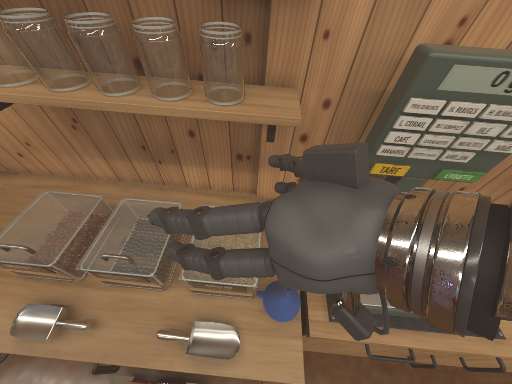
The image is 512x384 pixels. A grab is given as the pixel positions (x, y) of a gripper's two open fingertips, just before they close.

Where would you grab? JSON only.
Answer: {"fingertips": [[195, 360], [204, 319]]}

